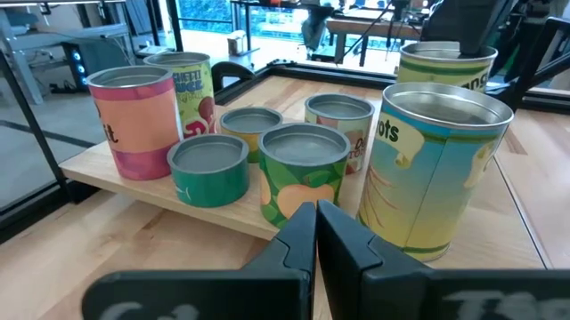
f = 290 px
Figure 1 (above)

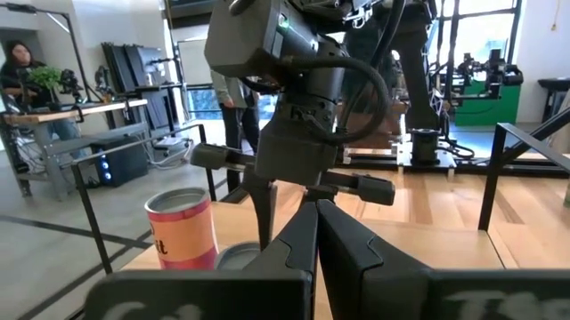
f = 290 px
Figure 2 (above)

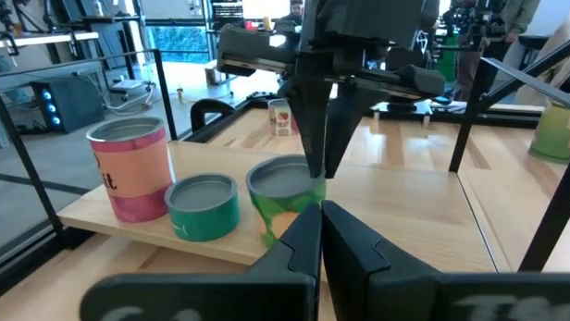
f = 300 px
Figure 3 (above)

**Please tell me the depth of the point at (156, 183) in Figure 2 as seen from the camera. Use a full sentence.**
The camera sees the point at (156, 183) in Figure 2 at a depth of 3.103 m.

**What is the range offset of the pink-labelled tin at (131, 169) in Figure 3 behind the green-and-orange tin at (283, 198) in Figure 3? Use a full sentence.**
Behind the green-and-orange tin at (283, 198) in Figure 3, at a greater camera distance, sits the pink-labelled tin at (131, 169) in Figure 3, by 0.047 m.

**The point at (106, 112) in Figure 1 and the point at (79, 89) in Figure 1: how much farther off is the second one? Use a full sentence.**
From the camera, the point at (79, 89) in Figure 1 is more distant than the point at (106, 112) in Figure 1 by 2.616 m.

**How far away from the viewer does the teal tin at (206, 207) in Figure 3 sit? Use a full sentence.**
The distance between the camera and the teal tin at (206, 207) in Figure 3 comes out to 0.251 m.

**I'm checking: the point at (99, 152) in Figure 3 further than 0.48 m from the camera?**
no

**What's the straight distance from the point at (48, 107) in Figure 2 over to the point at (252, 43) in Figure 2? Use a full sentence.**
In the real scene, the point at (48, 107) in Figure 2 and the point at (252, 43) in Figure 2 are separated by 3.424 m, point to point.

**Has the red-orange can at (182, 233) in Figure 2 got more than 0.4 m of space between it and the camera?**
no

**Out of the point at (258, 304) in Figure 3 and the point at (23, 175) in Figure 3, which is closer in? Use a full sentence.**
Of the point at (258, 304) in Figure 3 and the point at (23, 175) in Figure 3, the one in front from the camera's view is the point at (258, 304) in Figure 3.

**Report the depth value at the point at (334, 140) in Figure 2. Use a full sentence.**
Along the camera's viewing axis, the point at (334, 140) in Figure 2 is 0.211 m out.

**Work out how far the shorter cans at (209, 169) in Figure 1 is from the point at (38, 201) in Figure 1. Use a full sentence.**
From the shorter cans at (209, 169) in Figure 1 to the point at (38, 201) in Figure 1 it is 0.184 m.

